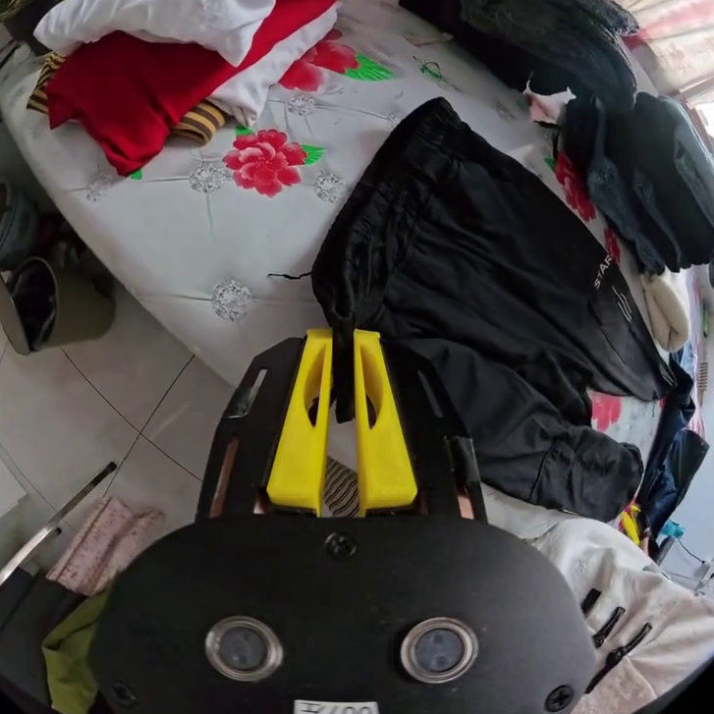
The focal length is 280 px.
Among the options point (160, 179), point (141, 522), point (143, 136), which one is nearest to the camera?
point (143, 136)

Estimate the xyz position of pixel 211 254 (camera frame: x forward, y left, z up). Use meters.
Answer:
(0.210, 0.128, 0.088)

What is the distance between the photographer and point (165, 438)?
36.20 inches

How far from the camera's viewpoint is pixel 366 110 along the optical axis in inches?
9.60

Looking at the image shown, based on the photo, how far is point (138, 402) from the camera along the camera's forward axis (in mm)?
883

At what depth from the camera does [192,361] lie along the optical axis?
3.082 feet

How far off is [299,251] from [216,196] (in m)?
0.097

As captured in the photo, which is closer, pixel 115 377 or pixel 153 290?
pixel 153 290

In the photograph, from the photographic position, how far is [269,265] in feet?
0.743

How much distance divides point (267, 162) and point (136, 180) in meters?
0.137

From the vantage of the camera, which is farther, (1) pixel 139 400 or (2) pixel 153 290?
(1) pixel 139 400

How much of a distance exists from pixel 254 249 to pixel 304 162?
10.9cm

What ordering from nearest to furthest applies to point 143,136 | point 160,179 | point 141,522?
point 143,136 < point 160,179 < point 141,522

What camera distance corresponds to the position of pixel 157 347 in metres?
0.901

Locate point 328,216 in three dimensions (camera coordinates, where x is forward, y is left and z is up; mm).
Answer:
(242, 27, 135)

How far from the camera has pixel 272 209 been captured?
0.736 ft

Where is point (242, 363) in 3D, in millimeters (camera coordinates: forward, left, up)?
(232, 102, -7)

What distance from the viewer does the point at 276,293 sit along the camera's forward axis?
0.230 meters

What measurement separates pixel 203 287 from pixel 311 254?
0.335ft

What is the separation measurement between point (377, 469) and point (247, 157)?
0.949 feet

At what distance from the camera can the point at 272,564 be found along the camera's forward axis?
0.045 meters

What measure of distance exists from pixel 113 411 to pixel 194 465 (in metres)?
0.408

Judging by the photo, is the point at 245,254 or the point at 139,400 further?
the point at 139,400
